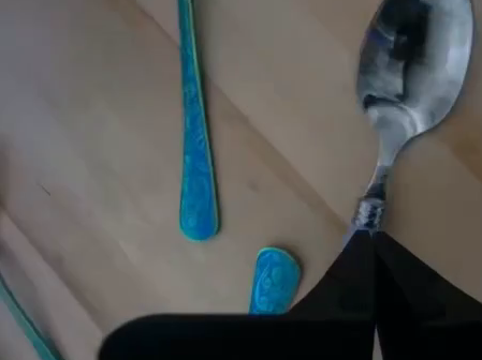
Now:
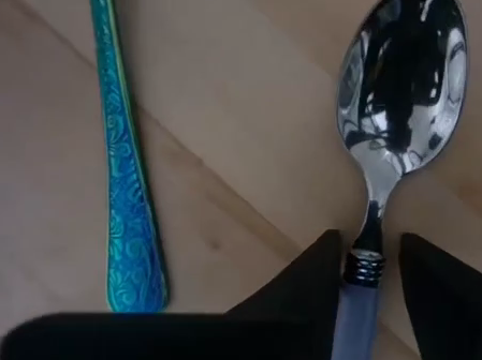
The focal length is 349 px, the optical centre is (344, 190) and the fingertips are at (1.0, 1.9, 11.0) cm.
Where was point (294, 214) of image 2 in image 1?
[318, 164]
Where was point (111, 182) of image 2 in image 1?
[185, 133]
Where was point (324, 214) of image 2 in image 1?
[343, 167]
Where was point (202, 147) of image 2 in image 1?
[251, 108]
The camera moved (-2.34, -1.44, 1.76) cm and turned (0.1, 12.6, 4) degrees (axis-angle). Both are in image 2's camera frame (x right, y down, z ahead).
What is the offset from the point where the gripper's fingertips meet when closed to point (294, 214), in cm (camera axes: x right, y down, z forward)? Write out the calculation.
Match in image 1: (318, 164)
Lens distortion: small
With the camera's turn undone = (318, 164) rotated by (-0.1, -12.6, -4) degrees = (236, 168)
Disparity in x = 236 - 294 = -58 px
Pixels from centre = 236 - 344 = -108 px
Depth = (focal length × move right - pixels from centre × move ahead) / disparity = (349 × (-2.34) - (-108) × 1.76) / (-58) = (-816.66 - (-190.08)) / (-58) = -626.58 / (-58) = 10.8 cm
Right of the camera = (x - centre x) × depth / focal length = (294 - 344) × 10.8 / 349 = -1.5 cm
Down from the camera = (y - centre y) × depth / focal length = (214 - 190) × 10.8 / 349 = 0.7 cm
Offset = (right, down, depth) - fingertips = (-1.5, 0.7, 10.8) - (1.0, 1.9, 11.0) = (-2.5, -1.2, -0.2) cm
Between the fingers? maybe
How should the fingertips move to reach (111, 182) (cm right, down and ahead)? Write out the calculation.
Match in image 1: (185, 133)
Lens distortion: small
With the camera's turn undone = (185, 133) rotated by (-0.1, -12.6, -4) degrees = (76, 141)
Disparity in y = 141 - 182 = -41 px
Pixels from centre = 141 - 190 = -49 px
Depth = (focal length × move down - pixels from centre × move ahead) / disparity = (349 × (-1.44) - (-49) × 1.76) / (-41) = (-502.56 - (-86.24)) / (-41) = -416.32 / (-41) = 10.2 cm
Right of the camera = (x - centre x) × depth / focal length = (111 - 344) × 10.2 / 349 = -6.8 cm
Down from the camera = (y - centre y) × depth / focal length = (182 - 190) × 10.2 / 349 = -0.2 cm
Offset = (right, down, depth) - fingertips = (-6.8, -0.2, 10.2) - (1.0, 1.9, 11.0) = (-7.8, -2.1, -0.8) cm
Between the fingers? no
